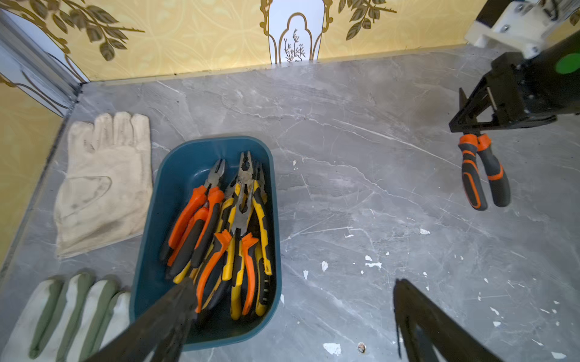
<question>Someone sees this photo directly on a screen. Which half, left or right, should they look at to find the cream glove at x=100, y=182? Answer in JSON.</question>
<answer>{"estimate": "left"}</answer>
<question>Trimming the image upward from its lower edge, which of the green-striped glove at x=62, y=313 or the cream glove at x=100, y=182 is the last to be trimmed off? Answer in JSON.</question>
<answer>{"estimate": "the cream glove"}</answer>
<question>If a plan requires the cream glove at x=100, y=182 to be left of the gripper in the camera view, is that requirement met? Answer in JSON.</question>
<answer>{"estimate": "yes"}</answer>
